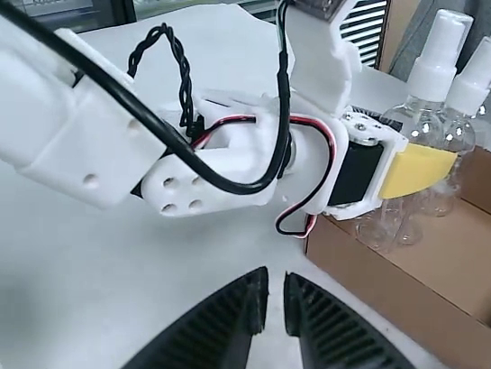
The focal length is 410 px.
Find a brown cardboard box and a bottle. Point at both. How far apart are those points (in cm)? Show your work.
Brown cardboard box: pixel (483, 293), depth: about 31.0 cm
Bottle: pixel (469, 90), depth: about 28.3 cm
Offset in the image plane: about 14.8 cm
Depth offset = 31.0 - 28.3 = 2.7 cm
Straight-line distance = sqrt(offset in the image plane^2 + depth offset^2) = sqrt(14.8^2 + 2.7^2) = 15.0 cm
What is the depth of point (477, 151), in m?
0.351
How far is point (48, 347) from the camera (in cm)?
23.8
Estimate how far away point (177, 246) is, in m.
0.300
